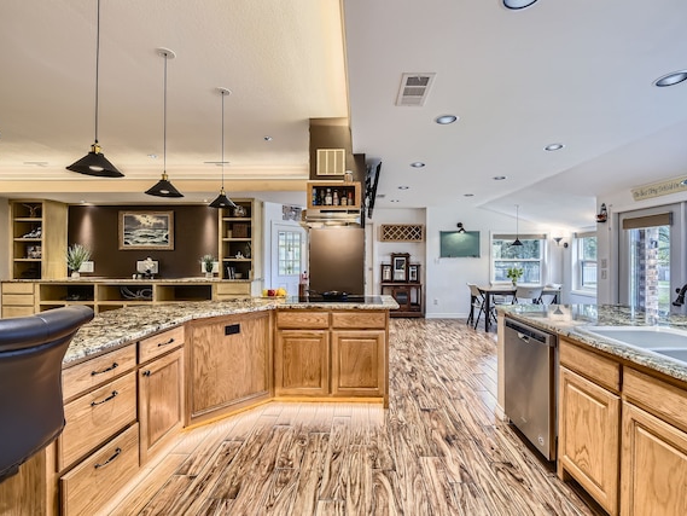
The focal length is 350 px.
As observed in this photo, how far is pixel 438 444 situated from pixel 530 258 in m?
6.68

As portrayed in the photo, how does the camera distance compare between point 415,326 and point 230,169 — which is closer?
point 230,169

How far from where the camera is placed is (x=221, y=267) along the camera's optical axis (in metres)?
6.21

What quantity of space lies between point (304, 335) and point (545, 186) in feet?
14.9

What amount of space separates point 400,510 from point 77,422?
161 cm

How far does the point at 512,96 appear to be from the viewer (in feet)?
7.80

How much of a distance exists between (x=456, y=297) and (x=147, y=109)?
6659 millimetres

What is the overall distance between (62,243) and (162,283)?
2156mm

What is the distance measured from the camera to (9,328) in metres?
1.05

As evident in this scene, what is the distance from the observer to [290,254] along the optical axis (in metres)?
7.27

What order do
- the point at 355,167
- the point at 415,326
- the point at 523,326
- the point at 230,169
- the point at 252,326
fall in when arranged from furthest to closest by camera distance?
the point at 415,326 → the point at 230,169 → the point at 355,167 → the point at 252,326 → the point at 523,326

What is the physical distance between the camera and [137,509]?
1.88 metres

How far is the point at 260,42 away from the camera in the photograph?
7.79 ft

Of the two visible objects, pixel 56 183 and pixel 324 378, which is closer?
pixel 324 378

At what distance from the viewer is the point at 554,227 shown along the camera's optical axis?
25.1 ft

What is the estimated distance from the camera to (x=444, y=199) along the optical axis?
6.90 meters

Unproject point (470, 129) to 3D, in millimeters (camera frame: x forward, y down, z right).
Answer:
(3039, -1123, 1118)

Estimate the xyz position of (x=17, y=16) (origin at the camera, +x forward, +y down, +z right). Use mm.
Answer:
(2177, -1428, -1921)

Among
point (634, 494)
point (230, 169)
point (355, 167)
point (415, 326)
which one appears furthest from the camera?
point (415, 326)

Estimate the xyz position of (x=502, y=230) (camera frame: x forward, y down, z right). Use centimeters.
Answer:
(781, -63, 362)

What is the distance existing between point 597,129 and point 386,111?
1.89m

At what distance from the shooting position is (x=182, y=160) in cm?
517

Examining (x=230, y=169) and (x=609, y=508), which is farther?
(x=230, y=169)
